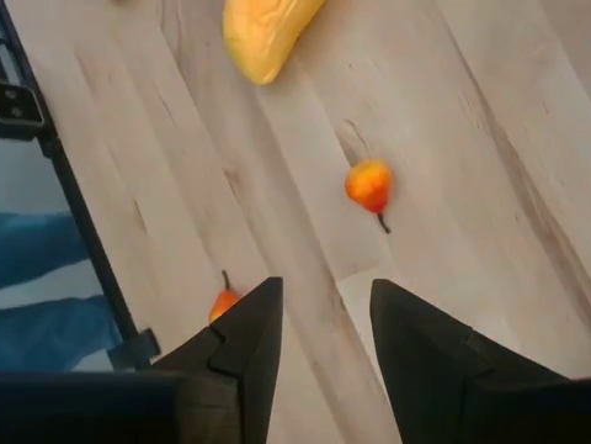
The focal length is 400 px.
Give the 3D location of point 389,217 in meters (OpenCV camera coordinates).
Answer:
(0.064, -0.003, 0.270)

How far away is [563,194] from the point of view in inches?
9.09

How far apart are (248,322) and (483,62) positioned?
23.6 centimetres

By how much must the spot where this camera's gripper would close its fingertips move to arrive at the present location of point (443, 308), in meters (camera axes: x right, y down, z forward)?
(0.086, 0.038, 0.152)

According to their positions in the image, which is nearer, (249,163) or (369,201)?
(369,201)

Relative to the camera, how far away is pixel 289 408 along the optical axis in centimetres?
31.1

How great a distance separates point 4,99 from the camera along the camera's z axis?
351mm

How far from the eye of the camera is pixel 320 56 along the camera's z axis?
0.279 m

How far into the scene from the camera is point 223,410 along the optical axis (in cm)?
5.0

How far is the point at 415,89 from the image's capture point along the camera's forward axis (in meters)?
0.257

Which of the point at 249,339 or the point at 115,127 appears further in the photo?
the point at 115,127

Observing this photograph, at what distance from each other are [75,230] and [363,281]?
0.289 m

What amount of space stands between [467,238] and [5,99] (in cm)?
39.6

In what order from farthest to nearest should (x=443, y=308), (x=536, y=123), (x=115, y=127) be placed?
(x=115, y=127) > (x=443, y=308) > (x=536, y=123)

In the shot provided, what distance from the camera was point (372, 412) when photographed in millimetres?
286

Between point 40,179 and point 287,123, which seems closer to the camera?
point 287,123

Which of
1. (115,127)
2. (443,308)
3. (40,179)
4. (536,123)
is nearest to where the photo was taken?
(536,123)

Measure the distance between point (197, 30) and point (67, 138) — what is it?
169mm

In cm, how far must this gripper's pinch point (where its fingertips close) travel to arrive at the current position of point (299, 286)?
19.3

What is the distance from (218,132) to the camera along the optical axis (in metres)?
0.315

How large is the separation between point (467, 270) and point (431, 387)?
0.665ft

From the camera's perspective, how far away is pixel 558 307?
0.775ft

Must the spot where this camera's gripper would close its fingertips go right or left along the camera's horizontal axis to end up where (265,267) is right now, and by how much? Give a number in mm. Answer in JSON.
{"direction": "left", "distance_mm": 34}

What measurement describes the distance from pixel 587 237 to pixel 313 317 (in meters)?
0.181

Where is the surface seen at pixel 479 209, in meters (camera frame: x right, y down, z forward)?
(0.115, -0.008, 0.248)

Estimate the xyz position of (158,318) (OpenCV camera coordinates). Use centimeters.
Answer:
(-12.1, 8.6, 35.4)

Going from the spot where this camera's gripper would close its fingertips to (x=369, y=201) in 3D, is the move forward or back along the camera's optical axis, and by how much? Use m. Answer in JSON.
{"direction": "forward", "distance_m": 0.142}
